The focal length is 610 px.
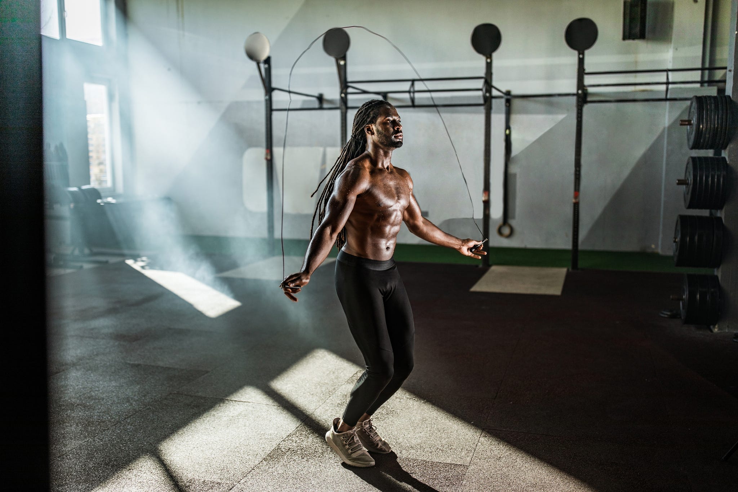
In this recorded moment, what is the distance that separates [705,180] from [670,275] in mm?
2606

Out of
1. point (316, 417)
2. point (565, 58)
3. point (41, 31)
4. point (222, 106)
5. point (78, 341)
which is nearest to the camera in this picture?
point (41, 31)

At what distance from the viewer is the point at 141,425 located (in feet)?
10.0

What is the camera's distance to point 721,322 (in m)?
4.57

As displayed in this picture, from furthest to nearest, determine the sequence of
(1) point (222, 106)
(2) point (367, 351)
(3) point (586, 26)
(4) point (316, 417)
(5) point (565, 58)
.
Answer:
(1) point (222, 106) > (5) point (565, 58) > (3) point (586, 26) > (4) point (316, 417) > (2) point (367, 351)

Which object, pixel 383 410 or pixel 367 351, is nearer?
pixel 367 351

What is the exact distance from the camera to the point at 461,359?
13.4 feet

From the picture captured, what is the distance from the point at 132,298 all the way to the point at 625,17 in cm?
697

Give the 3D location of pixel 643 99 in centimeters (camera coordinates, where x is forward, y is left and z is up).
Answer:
(706, -315, 169)

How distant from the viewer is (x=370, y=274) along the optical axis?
2.43 m

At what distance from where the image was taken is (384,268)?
2469 millimetres

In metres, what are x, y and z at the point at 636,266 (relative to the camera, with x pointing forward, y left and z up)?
(7.52, -3.27, -0.25)

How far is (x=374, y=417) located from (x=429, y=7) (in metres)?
7.30

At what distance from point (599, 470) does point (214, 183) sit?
8741 millimetres

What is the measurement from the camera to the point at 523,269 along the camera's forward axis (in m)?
7.36

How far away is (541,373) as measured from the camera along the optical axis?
12.4 feet

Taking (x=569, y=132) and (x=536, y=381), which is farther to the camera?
(x=569, y=132)

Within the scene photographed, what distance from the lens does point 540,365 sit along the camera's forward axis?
392cm

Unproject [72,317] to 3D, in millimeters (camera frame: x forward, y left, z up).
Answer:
(5289, 2552, -611)

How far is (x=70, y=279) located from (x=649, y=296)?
6.13 metres

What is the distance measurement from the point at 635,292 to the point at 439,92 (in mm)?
4403

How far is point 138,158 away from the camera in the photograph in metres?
10.6
